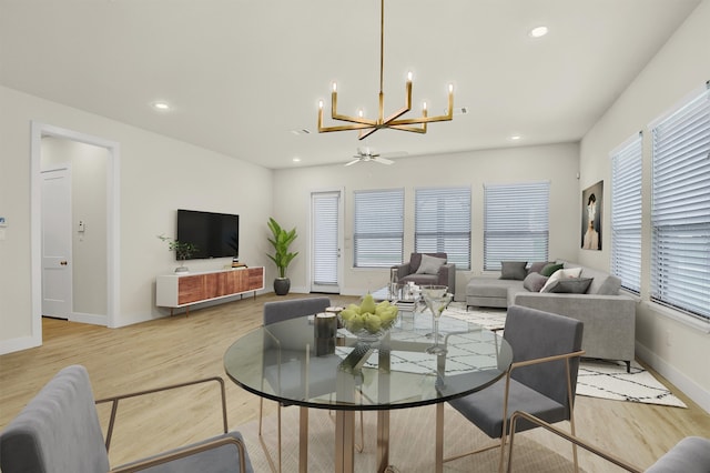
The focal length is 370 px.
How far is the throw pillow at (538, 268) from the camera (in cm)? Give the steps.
Endpoints: (527, 272), (552, 263)
Actual size ≈ 40.6 cm
Size in pixels = sqrt((552 - 527)^2 + (272 - 263)^2) = 27 px
Distance from the camera = focal length * actual size / size in pixels = 370 * 40.6 / 27 = 556.4 cm
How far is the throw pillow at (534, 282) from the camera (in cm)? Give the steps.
Endpoints: (539, 273), (528, 291)
Actual size ≈ 25.6 cm
Size in pixels = sqrt((539 - 528)^2 + (291 - 273)^2) = 21 px
Distance from the camera = focal length * actual size / size in pixels = 370 * 25.6 / 21 = 451.0 cm
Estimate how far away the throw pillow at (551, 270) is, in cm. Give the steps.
Endpoints: (543, 275), (562, 263)
Actual size ≈ 30.9 cm
Size in pixels = sqrt((562 - 543)^2 + (275 - 263)^2) = 22 px
Distance from the camera = focal length * actual size / size in pixels = 370 * 30.9 / 22 = 519.7 cm
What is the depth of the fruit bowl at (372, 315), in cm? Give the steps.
Endpoints: (354, 335), (388, 301)
Actual size ≈ 19.4 cm
Size in pixels = sqrt((388 - 354)^2 + (335 - 301)^2) = 48 px
Distance from the camera = focal length * actual size / size in pixels = 370 * 19.4 / 48 = 149.5 cm
